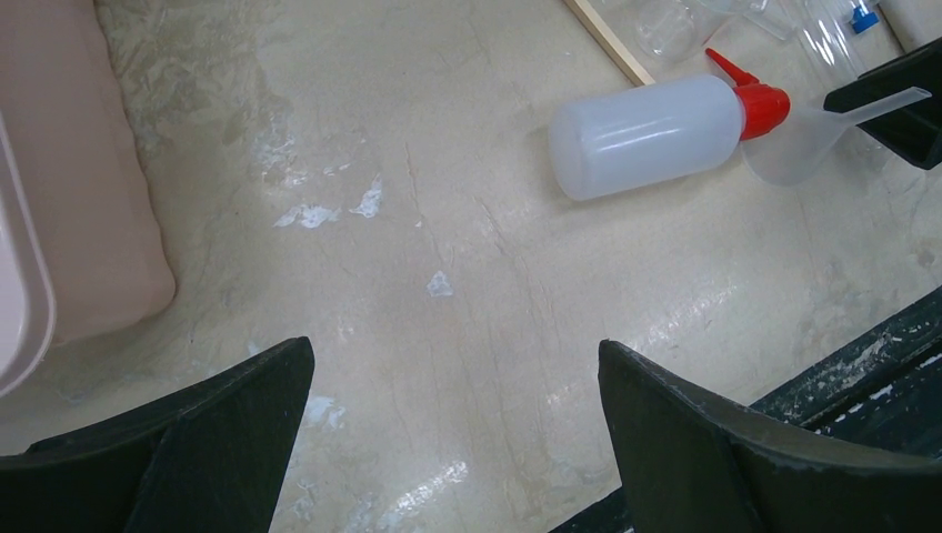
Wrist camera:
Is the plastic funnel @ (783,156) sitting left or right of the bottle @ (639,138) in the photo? Right
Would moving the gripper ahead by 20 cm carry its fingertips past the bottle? Yes
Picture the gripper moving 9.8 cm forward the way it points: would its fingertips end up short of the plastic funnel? Yes
